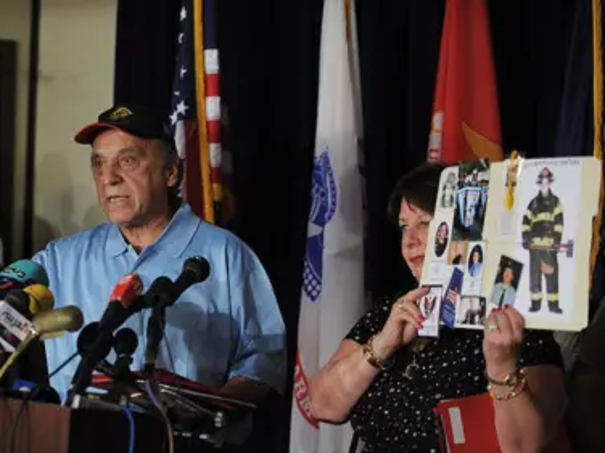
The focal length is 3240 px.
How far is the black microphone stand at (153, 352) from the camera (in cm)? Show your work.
Edge pixels: (156, 305), (156, 408)
Actual span across the view ~ 18.8 cm
Apparent span = 408 - 305 = 103 px
Distance from the camera = focal length * actual span / apparent span = 3240 * 18.8 / 103 = 591.4 cm
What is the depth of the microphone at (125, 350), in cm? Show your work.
Edge pixels: (124, 327), (124, 378)
Actual span across the view ~ 9.1 cm
Apparent span = 378 - 327 = 51 px
Distance from the camera = focal length * actual span / apparent span = 3240 * 9.1 / 51 = 578.1 cm
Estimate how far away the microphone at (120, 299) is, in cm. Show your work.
Edge pixels: (135, 273), (109, 333)
Actual span across the view ~ 11.9 cm
Apparent span = sqrt((135 - 109)**2 + (333 - 273)**2) = 65 px
Distance from the camera = focal length * actual span / apparent span = 3240 * 11.9 / 65 = 593.2 cm
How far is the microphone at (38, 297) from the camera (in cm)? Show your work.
Edge pixels: (34, 283), (43, 312)
Actual span across the view ~ 5.5 cm
Apparent span = sqrt((43 - 34)**2 + (312 - 283)**2) = 30 px
Distance from the camera = focal length * actual span / apparent span = 3240 * 5.5 / 30 = 594.0 cm
